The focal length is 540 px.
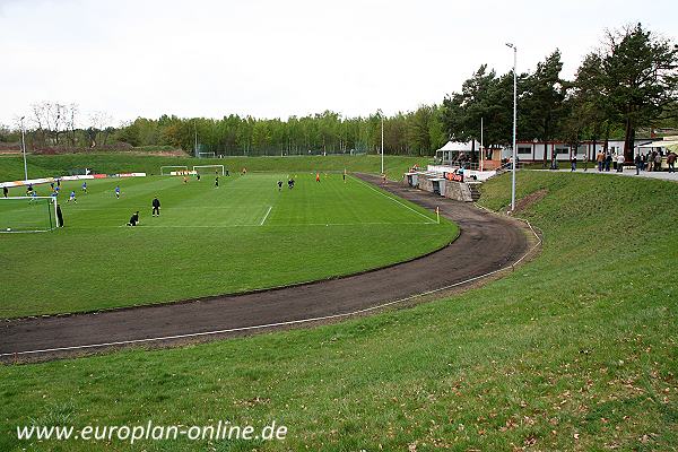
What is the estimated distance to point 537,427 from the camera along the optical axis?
7652 mm

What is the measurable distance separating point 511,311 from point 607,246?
1135cm

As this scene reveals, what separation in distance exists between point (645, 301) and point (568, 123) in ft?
188

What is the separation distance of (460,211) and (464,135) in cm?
3447

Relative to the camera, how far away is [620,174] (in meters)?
39.1

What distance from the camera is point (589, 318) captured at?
1245cm

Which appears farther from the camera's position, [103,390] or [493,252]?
[493,252]

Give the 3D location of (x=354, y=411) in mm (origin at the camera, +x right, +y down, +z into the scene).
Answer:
(255, 3110, 9008)

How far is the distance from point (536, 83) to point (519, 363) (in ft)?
212

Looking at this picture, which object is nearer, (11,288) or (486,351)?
(486,351)

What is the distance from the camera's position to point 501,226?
37.4 metres

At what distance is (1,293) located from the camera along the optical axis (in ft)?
70.2

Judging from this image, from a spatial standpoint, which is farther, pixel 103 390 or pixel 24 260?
pixel 24 260

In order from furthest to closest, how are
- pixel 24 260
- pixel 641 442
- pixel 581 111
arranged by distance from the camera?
pixel 581 111
pixel 24 260
pixel 641 442

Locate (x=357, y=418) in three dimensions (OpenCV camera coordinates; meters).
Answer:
(0.30, 3.10, 8.66)

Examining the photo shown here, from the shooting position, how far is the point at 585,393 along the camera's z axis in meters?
8.46

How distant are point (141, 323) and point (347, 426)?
454 inches

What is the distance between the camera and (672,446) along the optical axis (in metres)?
6.70

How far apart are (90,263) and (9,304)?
6629 millimetres

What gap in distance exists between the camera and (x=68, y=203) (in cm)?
5500

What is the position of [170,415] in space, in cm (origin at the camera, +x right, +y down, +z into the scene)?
(-307, 344, 979)

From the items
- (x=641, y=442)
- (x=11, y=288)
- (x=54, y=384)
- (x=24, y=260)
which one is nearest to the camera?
(x=641, y=442)

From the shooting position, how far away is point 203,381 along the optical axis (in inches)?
464
